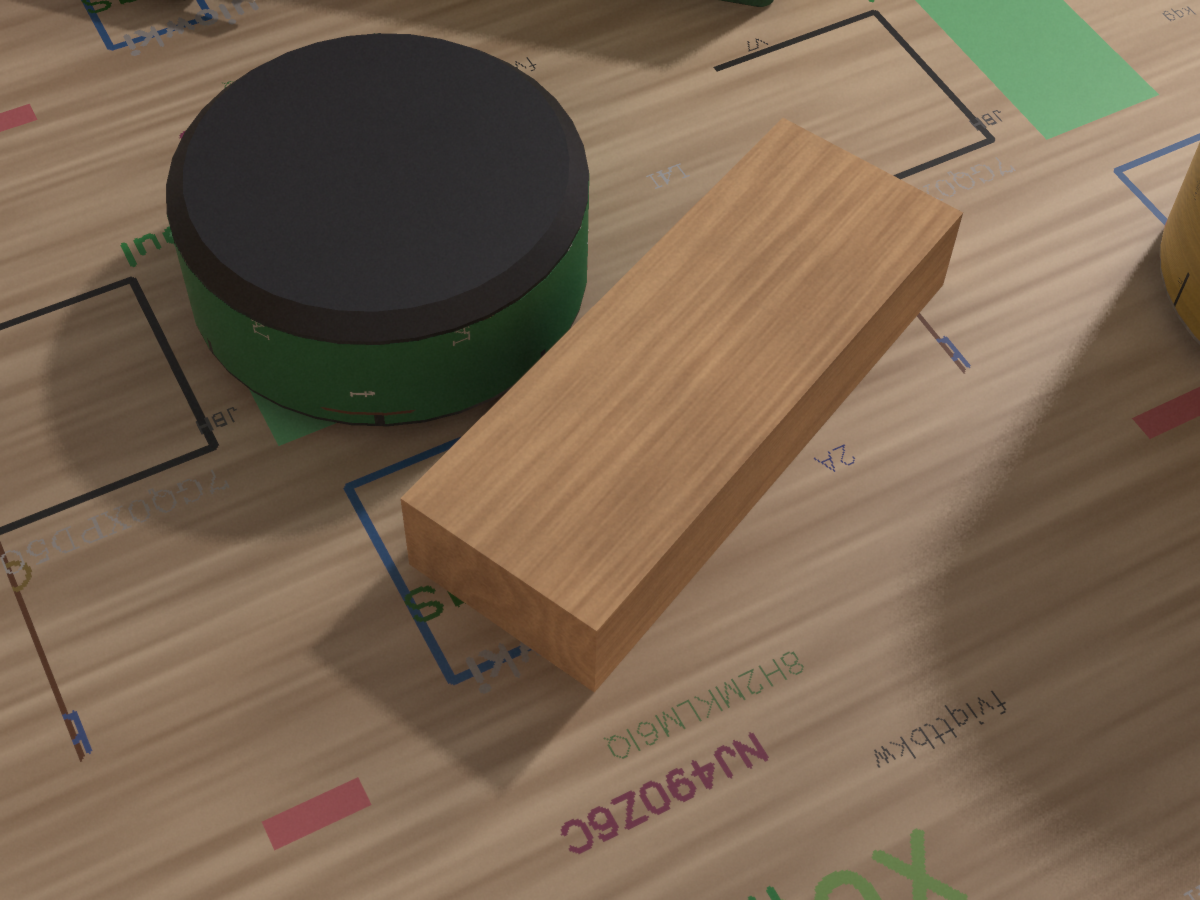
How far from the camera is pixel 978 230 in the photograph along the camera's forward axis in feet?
1.270

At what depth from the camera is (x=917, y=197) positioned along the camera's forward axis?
36.1cm

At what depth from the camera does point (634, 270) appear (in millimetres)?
348

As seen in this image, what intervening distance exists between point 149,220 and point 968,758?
21.0 cm

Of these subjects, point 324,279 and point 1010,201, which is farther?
point 1010,201

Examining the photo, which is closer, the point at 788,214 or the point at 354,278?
the point at 354,278

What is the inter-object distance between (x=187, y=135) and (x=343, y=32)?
0.262 feet

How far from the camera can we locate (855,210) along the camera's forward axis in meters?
0.358

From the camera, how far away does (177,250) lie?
0.341 meters

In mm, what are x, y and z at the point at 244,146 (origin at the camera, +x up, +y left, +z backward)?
(61, 72, -349)

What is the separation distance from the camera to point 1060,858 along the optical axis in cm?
30.2

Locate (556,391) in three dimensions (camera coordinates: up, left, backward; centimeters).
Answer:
(1.1, 0.8, -33.0)

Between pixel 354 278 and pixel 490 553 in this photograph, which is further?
pixel 354 278

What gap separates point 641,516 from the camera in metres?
0.314

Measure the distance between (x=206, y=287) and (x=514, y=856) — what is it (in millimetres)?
123

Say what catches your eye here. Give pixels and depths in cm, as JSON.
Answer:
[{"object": "can", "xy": [381, 227], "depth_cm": 33.7}]

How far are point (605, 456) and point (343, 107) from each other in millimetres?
96

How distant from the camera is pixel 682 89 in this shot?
41.1 cm
